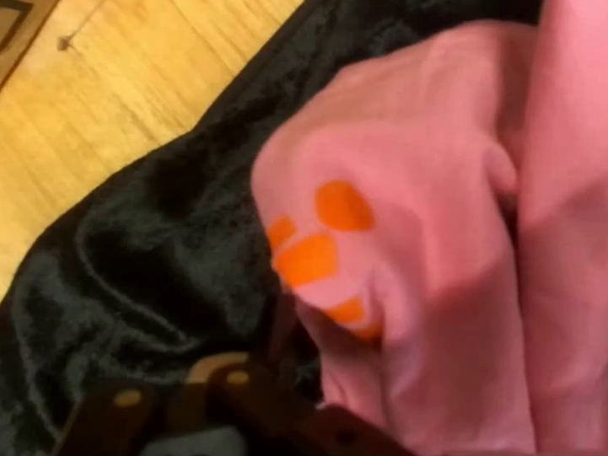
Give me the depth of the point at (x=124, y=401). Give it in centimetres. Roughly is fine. 11 centimeters
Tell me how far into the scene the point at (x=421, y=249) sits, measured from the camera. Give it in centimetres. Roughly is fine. 12 centimeters
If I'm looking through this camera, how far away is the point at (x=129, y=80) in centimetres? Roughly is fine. 20 centimeters
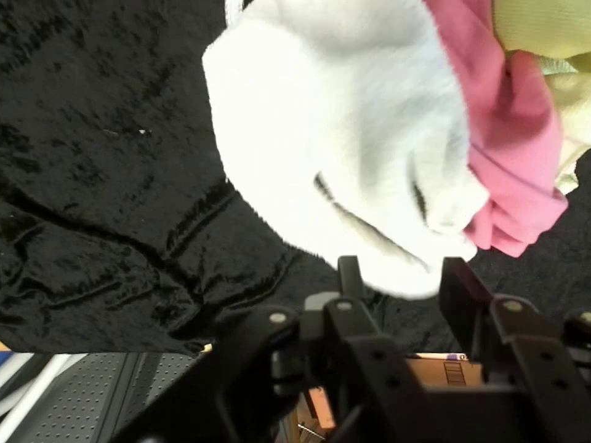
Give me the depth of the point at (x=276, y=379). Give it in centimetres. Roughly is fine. 12 centimeters
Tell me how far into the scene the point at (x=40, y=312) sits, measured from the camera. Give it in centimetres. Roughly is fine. 57 centimeters
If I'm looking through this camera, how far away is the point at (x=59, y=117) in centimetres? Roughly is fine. 43 centimeters
